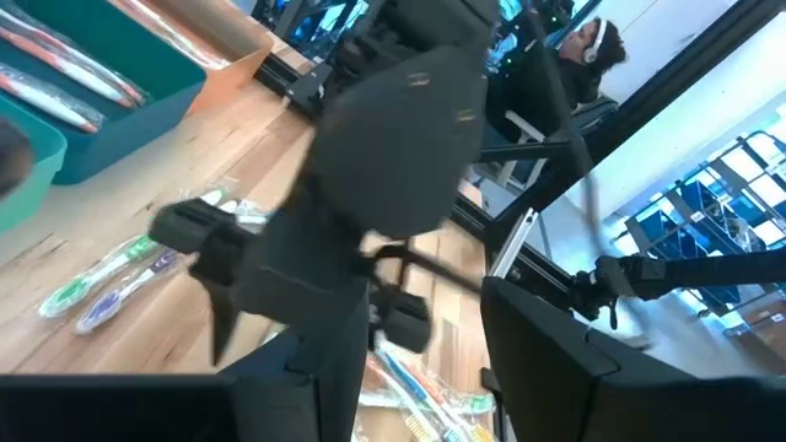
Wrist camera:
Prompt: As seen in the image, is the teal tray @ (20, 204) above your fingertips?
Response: Yes.

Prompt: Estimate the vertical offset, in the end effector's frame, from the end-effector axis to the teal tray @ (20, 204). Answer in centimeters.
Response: 2.5 cm down.

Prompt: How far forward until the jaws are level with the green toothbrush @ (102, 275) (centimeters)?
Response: About 16.8 cm.

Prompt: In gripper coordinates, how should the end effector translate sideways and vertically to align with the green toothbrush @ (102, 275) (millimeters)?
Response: 231 mm to the left and 82 mm down.

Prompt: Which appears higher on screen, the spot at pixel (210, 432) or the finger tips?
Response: The finger tips.

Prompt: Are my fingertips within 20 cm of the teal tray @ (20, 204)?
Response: No.

